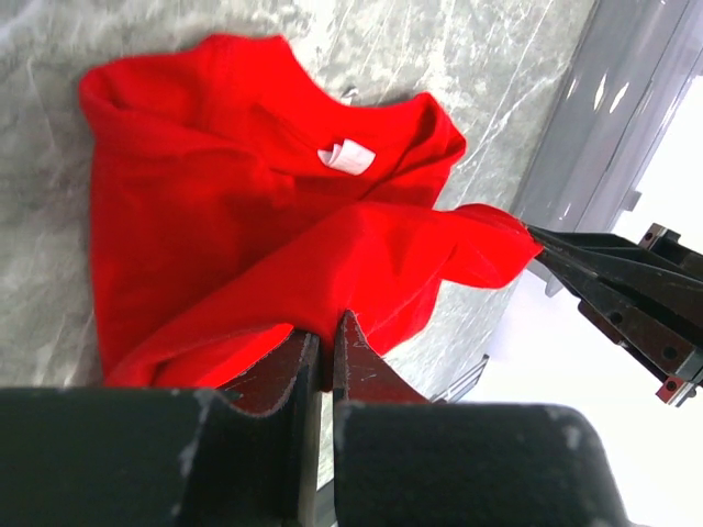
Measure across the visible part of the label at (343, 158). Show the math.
True size ≈ 1.8 cm
Edges: (338, 169), (353, 142)
Size in the image = √((353 − 338)² + (169 − 142)²) = 31 px
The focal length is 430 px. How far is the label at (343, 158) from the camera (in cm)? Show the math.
Depth = focal length × true size ÷ size in the image = 430 × 1.8 ÷ 31 = 25.0 cm
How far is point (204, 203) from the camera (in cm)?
18.9
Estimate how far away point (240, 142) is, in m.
0.19
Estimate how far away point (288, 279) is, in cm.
15.6
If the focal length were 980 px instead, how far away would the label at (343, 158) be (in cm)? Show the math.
Depth = focal length × true size ÷ size in the image = 980 × 1.8 ÷ 31 = 56.9 cm
